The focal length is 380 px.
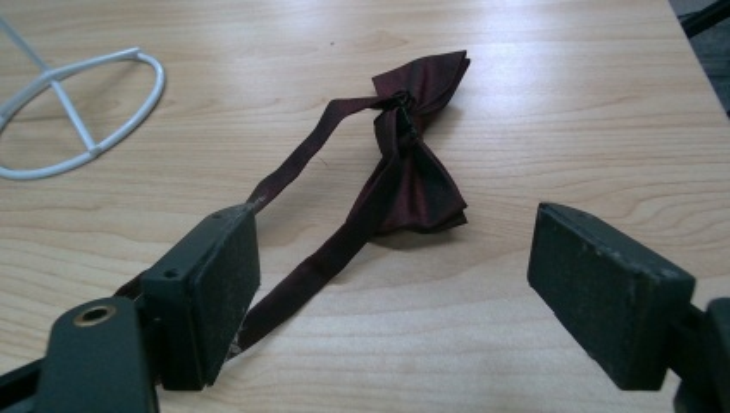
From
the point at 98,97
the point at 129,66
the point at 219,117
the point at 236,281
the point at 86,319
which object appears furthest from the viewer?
the point at 129,66

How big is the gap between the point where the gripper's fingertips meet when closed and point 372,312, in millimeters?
60

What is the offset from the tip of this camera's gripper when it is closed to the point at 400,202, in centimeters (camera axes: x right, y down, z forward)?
(0.7, -0.8, 5.6)

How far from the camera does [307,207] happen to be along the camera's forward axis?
196 millimetres

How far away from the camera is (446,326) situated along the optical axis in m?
0.15

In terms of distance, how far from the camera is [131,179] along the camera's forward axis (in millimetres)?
231

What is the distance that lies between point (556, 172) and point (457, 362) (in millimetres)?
104

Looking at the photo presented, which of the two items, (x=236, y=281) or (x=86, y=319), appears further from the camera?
(x=236, y=281)

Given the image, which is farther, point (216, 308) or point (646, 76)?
point (646, 76)

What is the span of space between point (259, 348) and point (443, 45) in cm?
22.2

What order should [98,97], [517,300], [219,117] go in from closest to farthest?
[517,300]
[219,117]
[98,97]

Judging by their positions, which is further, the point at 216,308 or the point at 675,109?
the point at 675,109

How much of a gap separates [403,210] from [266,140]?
0.11 metres

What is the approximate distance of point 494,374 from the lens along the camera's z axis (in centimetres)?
13.7

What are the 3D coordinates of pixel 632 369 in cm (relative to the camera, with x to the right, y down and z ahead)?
(4.8, 2.9, 6.7)

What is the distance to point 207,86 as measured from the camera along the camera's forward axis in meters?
0.28

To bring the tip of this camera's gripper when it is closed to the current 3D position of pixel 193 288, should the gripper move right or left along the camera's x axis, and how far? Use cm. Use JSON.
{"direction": "left", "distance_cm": 3.9}

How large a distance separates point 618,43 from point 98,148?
33.9cm

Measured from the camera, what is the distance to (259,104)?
0.25 meters

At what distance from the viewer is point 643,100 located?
200 mm

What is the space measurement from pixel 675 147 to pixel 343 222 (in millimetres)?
166

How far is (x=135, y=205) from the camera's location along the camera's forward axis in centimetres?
21.7

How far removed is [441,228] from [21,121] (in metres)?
0.34

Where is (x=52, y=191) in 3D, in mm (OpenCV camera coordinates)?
(-198, -9, 236)

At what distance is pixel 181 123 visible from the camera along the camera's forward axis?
0.837 ft

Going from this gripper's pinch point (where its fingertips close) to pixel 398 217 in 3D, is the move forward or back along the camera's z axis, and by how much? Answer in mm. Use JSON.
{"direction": "forward", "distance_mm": 54}

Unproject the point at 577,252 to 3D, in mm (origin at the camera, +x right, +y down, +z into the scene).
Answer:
(46, 10, 80)
